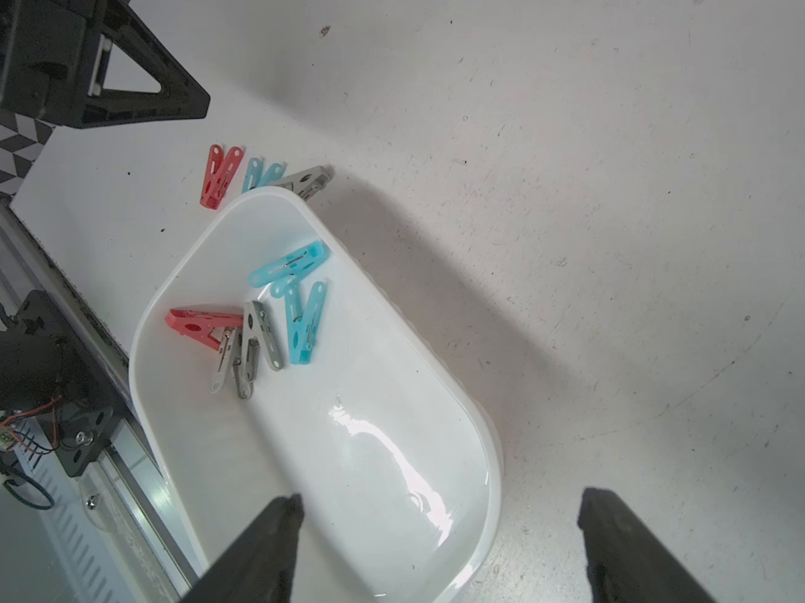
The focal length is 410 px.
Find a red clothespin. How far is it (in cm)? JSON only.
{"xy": [222, 166], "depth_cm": 36.3}
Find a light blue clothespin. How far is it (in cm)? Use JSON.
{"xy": [300, 319], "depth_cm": 30.1}
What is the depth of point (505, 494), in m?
0.229
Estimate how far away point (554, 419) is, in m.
0.229
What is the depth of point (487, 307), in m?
0.256
